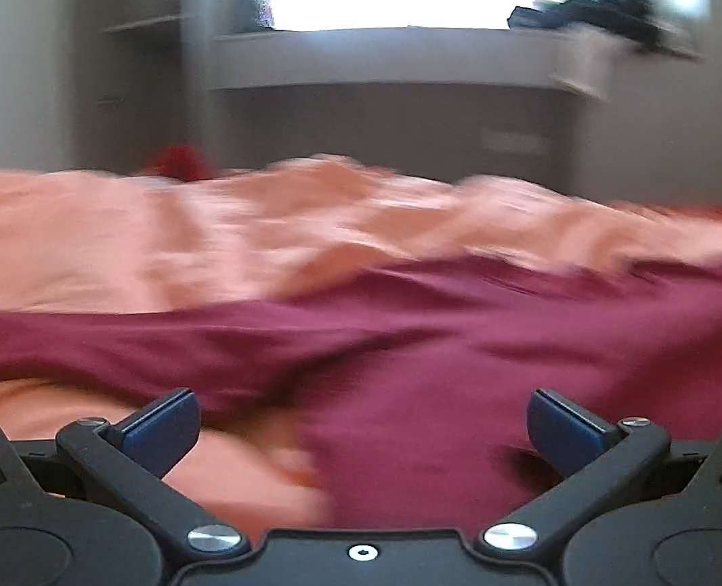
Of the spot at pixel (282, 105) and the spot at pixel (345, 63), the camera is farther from the spot at pixel (282, 105).
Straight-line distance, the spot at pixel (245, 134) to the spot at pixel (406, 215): 1.75 m.
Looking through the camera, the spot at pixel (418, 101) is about 2.21 m away.
